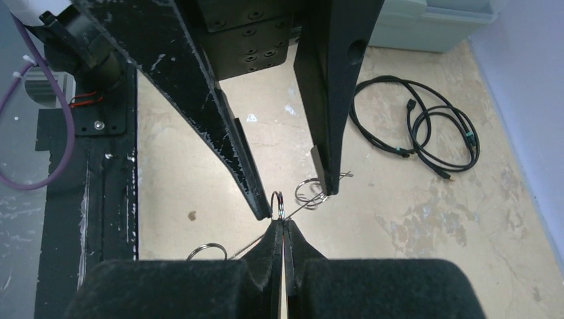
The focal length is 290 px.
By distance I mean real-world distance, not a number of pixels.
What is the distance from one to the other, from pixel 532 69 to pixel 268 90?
0.53m

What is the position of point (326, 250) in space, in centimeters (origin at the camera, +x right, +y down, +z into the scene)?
(6.0, 13.5, 44.7)

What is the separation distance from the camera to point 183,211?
42.3cm

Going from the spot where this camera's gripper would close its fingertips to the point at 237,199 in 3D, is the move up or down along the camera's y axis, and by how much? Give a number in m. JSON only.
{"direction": "down", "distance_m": 0.030}

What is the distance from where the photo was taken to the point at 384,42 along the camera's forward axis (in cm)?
58.2

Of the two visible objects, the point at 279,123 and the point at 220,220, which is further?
the point at 279,123

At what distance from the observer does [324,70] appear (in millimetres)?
107

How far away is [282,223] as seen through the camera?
0.13 metres

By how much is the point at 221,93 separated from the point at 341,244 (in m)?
0.39

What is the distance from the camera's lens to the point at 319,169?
0.506ft

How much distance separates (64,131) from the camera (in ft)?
1.36

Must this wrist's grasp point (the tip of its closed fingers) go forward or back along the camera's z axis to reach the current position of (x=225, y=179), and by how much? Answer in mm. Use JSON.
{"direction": "forward", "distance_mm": 302}

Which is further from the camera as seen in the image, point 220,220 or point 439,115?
point 439,115

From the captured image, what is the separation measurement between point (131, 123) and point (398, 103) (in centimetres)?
47.8

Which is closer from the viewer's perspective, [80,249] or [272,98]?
[80,249]

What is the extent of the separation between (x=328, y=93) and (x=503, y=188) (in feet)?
1.98

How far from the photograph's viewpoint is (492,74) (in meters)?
0.65

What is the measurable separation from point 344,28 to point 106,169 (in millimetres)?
431

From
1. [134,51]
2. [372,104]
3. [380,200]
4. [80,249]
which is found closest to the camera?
[134,51]

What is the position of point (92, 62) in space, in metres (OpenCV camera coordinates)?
(-0.243, -0.125, 0.356)

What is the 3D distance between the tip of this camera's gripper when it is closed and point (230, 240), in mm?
300

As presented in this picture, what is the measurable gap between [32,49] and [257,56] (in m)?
0.35

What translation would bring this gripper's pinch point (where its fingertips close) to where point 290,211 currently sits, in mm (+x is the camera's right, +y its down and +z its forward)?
(6, 49, 307)

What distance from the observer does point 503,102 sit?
2.057ft

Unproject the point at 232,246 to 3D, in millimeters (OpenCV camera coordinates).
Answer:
(-80, 122, 421)

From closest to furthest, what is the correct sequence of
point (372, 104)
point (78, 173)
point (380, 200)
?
point (78, 173) < point (380, 200) < point (372, 104)

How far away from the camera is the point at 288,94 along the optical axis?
1.711 ft
